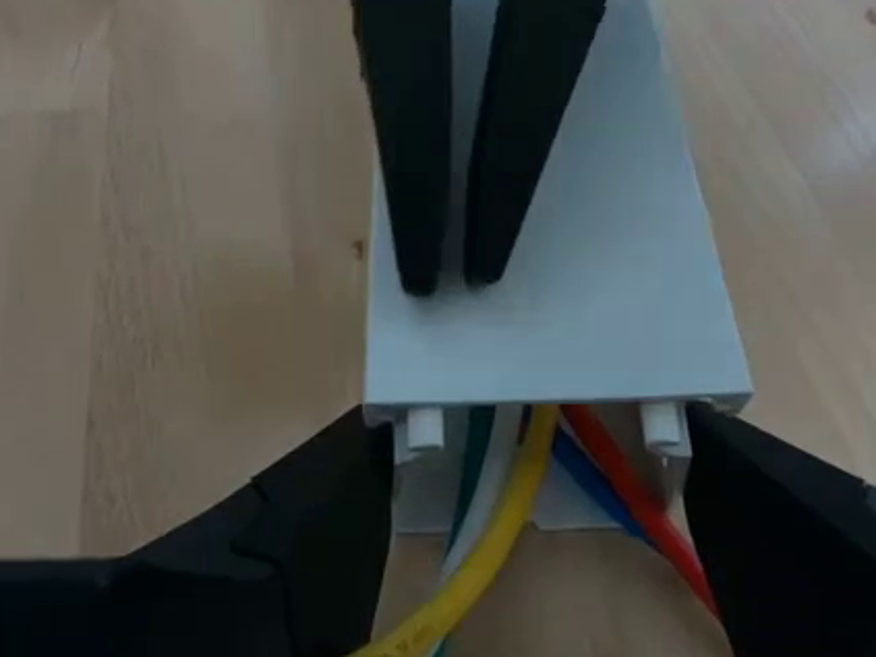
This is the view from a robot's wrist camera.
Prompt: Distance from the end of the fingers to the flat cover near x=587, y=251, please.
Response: Looks like 0.030 meters.

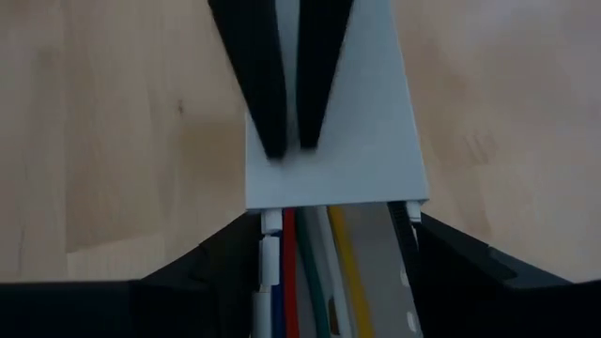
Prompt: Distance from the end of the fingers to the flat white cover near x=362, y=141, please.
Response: Looks like 0.032 meters.

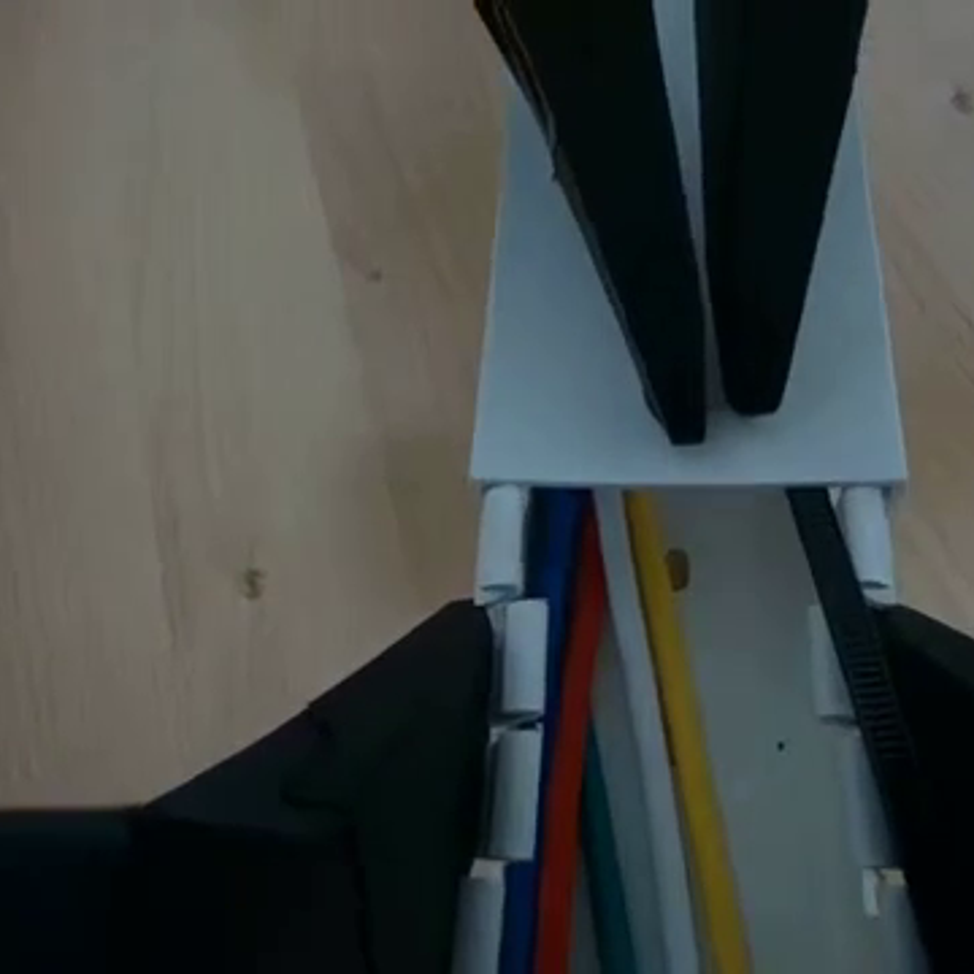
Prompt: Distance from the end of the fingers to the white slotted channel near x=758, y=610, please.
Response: Looks like 0.037 meters.

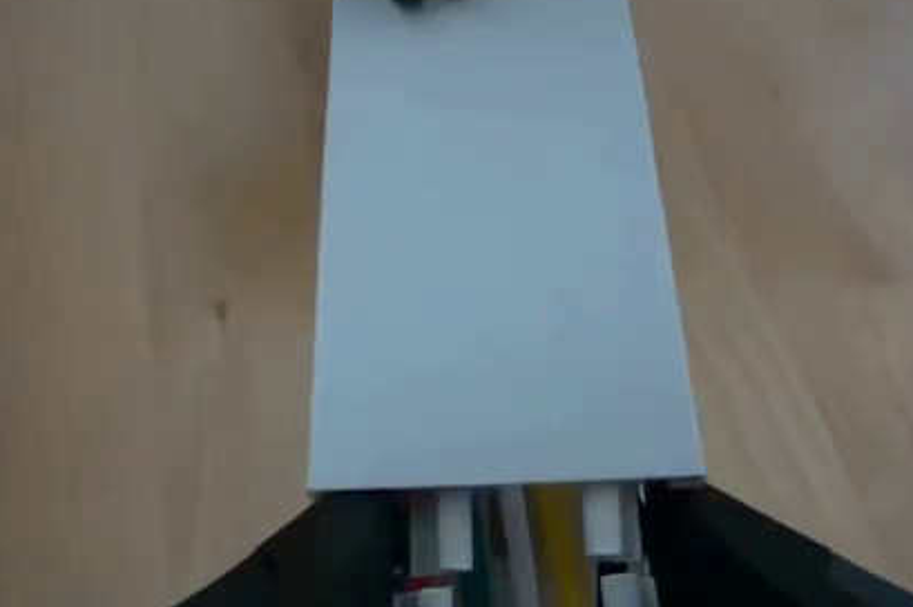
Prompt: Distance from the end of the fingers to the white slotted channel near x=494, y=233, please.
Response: Looks like 0.039 meters.

